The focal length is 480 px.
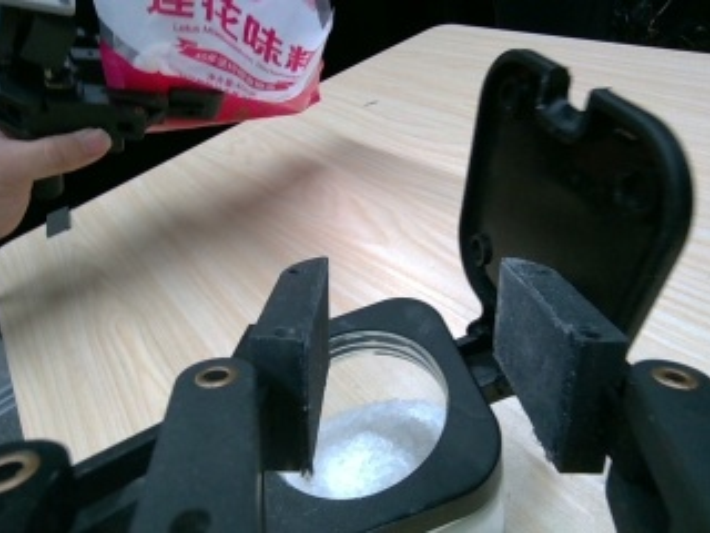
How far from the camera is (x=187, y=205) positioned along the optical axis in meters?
0.431

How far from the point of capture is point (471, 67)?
0.515 meters

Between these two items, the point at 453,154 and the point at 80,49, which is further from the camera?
the point at 453,154

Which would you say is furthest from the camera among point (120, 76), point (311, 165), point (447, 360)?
point (311, 165)

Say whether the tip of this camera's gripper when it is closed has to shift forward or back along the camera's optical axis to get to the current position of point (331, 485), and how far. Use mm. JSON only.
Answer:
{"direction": "forward", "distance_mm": 23}

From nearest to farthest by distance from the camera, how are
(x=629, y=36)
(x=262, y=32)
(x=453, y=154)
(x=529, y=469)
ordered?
(x=529, y=469) < (x=262, y=32) < (x=453, y=154) < (x=629, y=36)

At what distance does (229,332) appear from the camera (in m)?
0.299

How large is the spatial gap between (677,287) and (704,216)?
6.5cm

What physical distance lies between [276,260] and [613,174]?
0.896 ft

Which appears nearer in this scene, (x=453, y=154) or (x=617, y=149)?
(x=617, y=149)

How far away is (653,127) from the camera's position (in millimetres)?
78

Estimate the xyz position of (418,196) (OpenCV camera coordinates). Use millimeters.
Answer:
(48, -52, 359)

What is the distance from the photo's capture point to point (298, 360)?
0.241 feet

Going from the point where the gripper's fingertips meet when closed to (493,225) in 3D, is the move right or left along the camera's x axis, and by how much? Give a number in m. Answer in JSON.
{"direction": "right", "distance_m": 0.028}

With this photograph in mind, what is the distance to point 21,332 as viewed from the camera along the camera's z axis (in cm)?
35.0

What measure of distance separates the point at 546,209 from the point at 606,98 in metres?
0.031

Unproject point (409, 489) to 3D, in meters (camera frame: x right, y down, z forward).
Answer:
(0.014, 0.056, 0.121)

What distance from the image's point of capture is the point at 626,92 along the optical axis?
405 millimetres

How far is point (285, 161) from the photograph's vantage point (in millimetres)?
453

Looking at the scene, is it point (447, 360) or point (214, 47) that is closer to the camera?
point (447, 360)

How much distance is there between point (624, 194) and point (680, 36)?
6.653ft

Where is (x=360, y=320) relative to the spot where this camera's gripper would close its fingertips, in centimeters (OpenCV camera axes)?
(-1.1, 1.2, 5.6)

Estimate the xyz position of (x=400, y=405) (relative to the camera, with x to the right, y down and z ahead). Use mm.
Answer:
(15, 45, 158)

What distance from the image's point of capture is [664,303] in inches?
9.44

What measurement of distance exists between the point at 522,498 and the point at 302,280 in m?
0.152

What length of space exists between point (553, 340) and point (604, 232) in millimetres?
32

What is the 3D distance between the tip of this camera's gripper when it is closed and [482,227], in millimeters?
50
